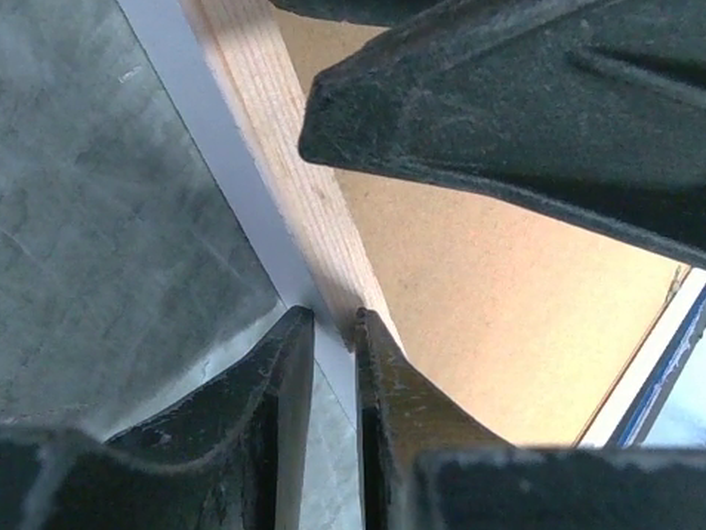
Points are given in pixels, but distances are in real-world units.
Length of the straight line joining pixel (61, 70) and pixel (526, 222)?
0.166 metres
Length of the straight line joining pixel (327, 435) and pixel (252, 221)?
0.084 metres
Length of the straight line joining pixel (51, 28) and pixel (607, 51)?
0.082 metres
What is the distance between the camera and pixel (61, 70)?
0.102 metres
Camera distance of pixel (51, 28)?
0.099 metres
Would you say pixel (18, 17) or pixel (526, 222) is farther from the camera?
pixel (526, 222)
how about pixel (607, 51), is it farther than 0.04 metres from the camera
yep
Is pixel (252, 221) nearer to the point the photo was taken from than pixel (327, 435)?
yep
